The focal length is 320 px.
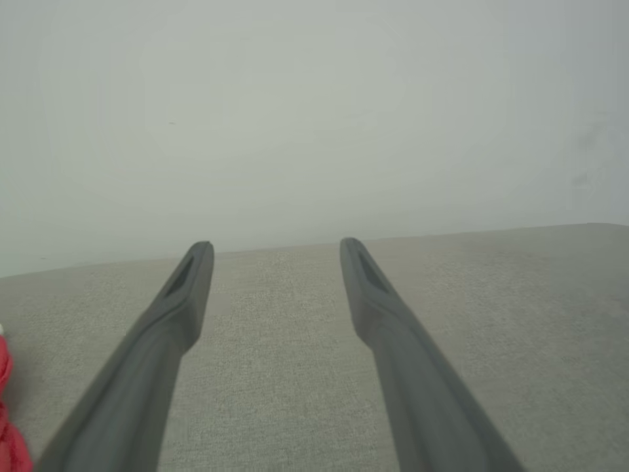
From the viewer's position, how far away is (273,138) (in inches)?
21.52

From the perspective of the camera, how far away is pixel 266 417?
22.3 cm

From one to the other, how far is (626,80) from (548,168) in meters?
0.23

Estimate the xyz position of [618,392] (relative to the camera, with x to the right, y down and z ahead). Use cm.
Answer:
(23.3, 12.0, 24.9)

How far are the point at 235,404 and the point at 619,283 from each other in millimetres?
444

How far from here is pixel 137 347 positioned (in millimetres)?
65

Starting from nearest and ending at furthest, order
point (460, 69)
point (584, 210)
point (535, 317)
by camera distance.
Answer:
point (535, 317)
point (460, 69)
point (584, 210)

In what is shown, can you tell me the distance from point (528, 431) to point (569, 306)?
17.4cm

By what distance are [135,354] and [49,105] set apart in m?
0.58

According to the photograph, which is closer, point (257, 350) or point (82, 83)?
point (257, 350)

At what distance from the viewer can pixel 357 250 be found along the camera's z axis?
3.91 inches

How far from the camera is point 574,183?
0.73m

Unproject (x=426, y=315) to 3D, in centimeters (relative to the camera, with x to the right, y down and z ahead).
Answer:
(10.8, 7.7, 32.0)

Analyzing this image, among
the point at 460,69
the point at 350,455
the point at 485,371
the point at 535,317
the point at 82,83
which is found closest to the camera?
the point at 350,455

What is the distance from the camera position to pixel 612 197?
0.78m

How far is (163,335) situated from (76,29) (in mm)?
565

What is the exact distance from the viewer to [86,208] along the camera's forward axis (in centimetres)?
52.9

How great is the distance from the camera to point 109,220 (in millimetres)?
546

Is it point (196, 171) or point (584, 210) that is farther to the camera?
point (584, 210)

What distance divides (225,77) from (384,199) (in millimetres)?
367

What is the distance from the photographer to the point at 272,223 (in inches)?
24.30

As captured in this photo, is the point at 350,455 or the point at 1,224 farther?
the point at 1,224

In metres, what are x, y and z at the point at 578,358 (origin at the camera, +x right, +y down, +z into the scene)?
(0.221, 0.102, 0.276)
